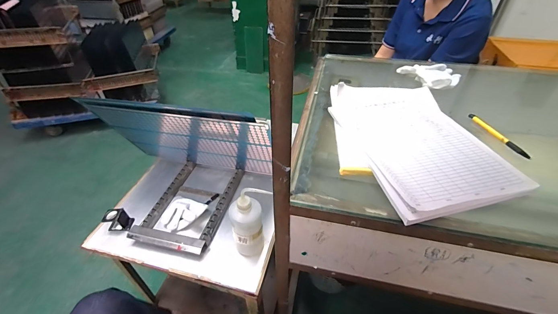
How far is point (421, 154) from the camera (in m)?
0.502
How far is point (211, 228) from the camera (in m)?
0.763
